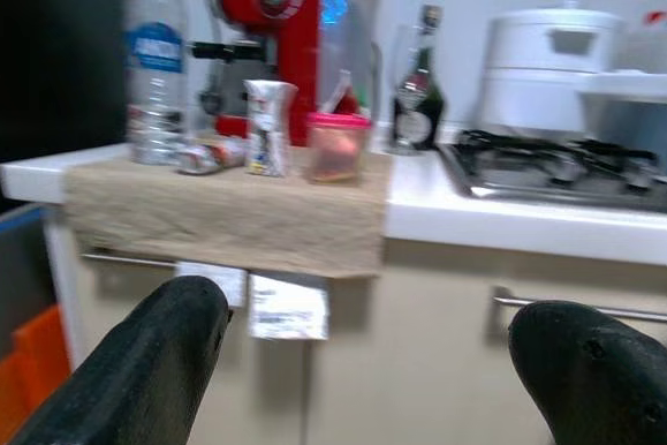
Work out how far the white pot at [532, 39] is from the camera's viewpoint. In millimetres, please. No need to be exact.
644 mm

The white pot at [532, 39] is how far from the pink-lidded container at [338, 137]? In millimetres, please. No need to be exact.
384 mm

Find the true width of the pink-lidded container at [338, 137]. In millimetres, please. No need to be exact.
54 mm

